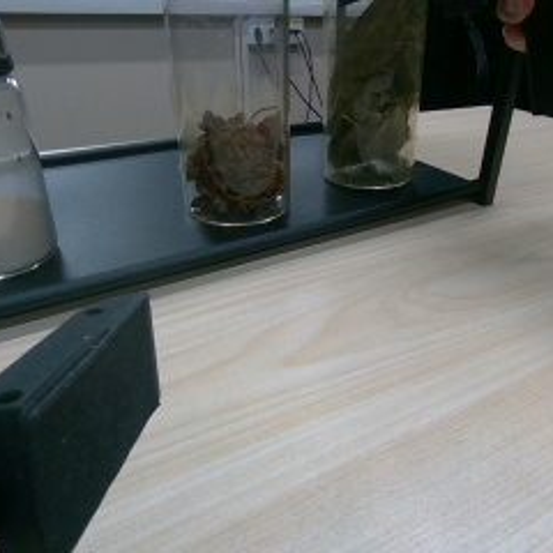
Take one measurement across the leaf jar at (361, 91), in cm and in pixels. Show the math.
Physical span ≈ 5.7 cm
Edge pixels: (330, 89), (418, 97)
Apparent span = √((418 - 330)² + (97 - 89)²) = 88 px
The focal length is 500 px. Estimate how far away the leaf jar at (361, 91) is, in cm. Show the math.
Depth = focal length × physical span / apparent span = 500 × 5.7 / 88 = 32.4 cm
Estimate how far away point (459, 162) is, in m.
0.45
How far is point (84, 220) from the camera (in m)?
0.29
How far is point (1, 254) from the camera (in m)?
0.22
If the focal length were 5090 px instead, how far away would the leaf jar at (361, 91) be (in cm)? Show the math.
Depth = focal length × physical span / apparent span = 5090 × 5.7 / 88 = 329.7 cm
